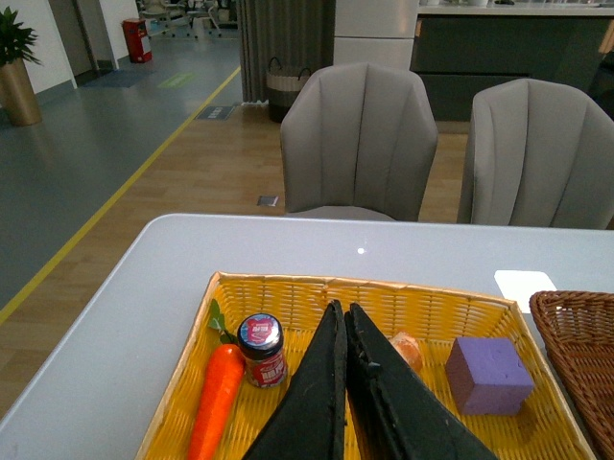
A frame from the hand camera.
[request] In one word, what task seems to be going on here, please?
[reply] Picking
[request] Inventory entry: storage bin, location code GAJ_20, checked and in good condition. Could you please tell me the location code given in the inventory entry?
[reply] The code is GAJ_20.
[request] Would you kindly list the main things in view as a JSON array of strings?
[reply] ["yellow tray", "carrot", "can", "purple block", "brown woven basket", "dark gripper", "white table", "grey chairs", "potted plant"]
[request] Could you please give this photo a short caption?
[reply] A dark gripper reaches over a yellow tray of assorted items on a white table.
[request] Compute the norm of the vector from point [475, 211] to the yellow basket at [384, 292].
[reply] 22.6 inches
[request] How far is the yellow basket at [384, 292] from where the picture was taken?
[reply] 18.6 inches
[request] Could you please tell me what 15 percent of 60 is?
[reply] 15 percent of 60 is 9.
